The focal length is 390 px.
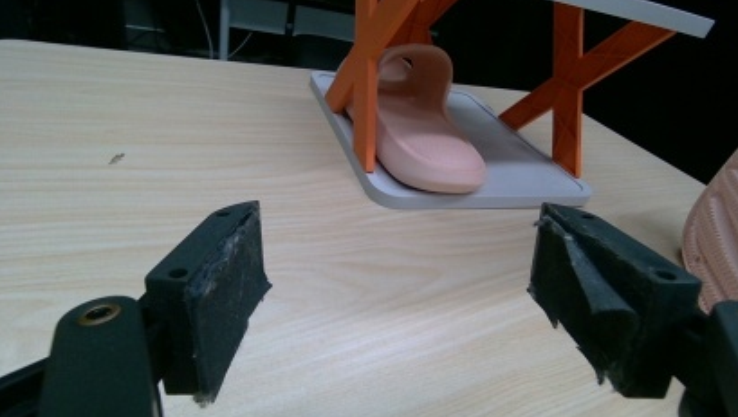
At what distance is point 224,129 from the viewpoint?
34.1 cm

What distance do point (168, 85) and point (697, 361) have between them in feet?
1.408

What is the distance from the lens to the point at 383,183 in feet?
1.018

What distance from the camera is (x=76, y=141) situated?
0.277 metres

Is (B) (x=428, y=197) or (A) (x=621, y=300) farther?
(B) (x=428, y=197)

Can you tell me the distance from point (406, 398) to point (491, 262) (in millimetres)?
131

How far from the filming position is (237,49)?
1972 millimetres

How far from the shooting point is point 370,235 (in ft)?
0.900

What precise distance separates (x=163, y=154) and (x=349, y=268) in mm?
168

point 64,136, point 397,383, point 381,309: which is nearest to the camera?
point 397,383

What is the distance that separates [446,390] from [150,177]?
0.753ft

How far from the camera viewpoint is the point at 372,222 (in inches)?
11.26

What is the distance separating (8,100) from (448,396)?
0.376 meters

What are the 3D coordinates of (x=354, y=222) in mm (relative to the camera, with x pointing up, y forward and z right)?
(-10, 281, -10)

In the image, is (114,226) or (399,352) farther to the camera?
(114,226)

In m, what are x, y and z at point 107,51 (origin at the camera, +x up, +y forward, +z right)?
(0.166, 0.408, -0.276)

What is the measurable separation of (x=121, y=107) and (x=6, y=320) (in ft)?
0.704

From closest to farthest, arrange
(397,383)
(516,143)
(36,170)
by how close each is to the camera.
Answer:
(397,383), (36,170), (516,143)

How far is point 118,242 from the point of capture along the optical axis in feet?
0.709

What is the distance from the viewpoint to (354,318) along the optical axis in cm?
21.5

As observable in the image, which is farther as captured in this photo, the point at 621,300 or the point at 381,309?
the point at 381,309

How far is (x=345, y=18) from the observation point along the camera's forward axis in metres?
1.861

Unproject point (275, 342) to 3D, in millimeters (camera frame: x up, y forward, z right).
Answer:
(-65, 191, -46)
